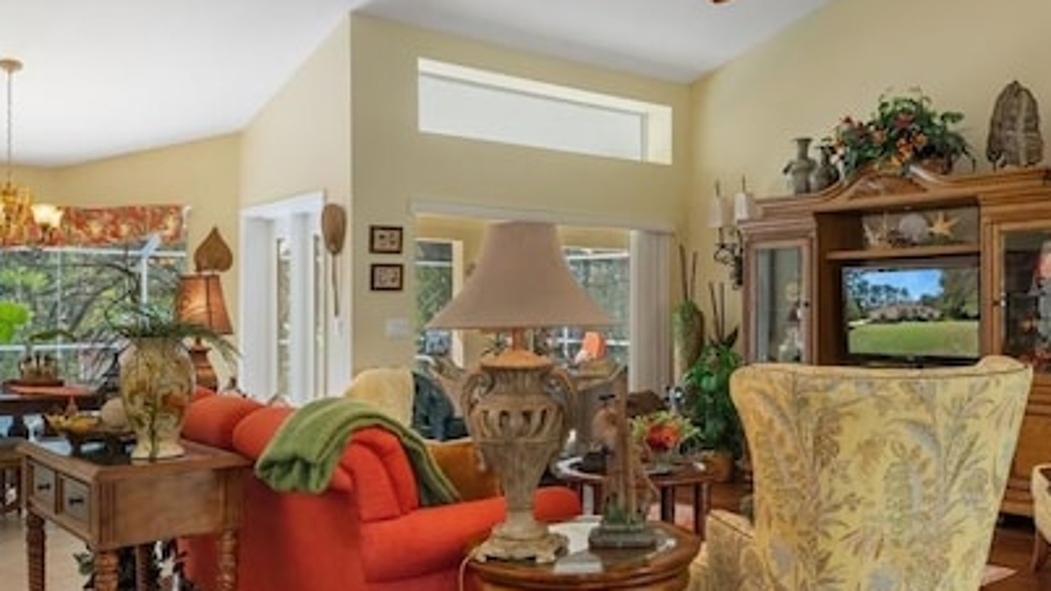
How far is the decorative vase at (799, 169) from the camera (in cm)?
627.0
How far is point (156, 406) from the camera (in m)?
2.90
